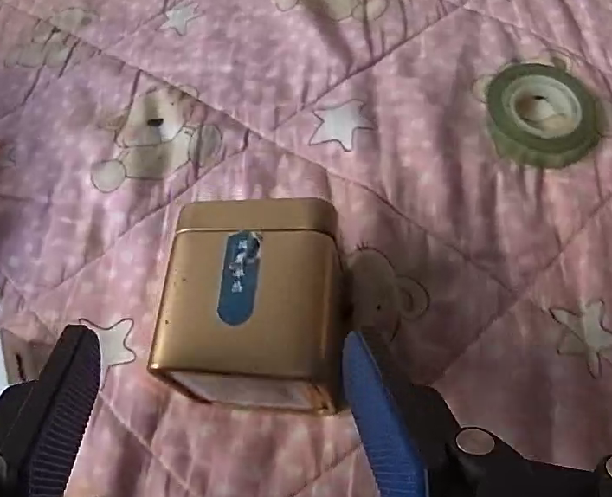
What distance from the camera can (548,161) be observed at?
0.625 ft

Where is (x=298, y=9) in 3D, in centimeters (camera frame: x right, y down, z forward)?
(-0.1, -12.1, 25.4)

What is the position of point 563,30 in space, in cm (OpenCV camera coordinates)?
(12.9, -10.0, 22.3)

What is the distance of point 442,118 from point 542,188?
0.050 m

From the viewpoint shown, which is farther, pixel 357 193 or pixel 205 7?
pixel 205 7

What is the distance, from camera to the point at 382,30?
9.37 inches

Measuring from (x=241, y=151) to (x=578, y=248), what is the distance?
0.138m

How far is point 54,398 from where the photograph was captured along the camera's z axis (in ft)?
0.279

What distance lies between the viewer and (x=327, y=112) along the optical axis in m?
0.219

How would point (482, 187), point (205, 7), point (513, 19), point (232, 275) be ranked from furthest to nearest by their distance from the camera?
point (205, 7) → point (513, 19) → point (482, 187) → point (232, 275)

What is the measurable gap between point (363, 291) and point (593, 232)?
8.8cm

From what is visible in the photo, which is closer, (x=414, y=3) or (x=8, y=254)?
(x=8, y=254)

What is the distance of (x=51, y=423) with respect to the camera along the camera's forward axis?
0.080 metres

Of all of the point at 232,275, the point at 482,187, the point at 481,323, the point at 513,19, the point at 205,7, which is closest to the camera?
the point at 232,275

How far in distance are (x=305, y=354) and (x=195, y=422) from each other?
6.0 cm

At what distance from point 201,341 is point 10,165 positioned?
16.9 cm

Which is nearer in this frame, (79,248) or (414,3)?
(79,248)

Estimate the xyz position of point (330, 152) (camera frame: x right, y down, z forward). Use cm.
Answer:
(1.0, -3.7, 20.8)

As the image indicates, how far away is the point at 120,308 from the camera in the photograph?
18.9 cm

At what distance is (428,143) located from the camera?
20.3 centimetres

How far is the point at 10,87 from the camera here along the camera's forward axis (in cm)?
26.6

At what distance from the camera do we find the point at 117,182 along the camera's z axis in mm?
217

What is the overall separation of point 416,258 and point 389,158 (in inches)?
1.71
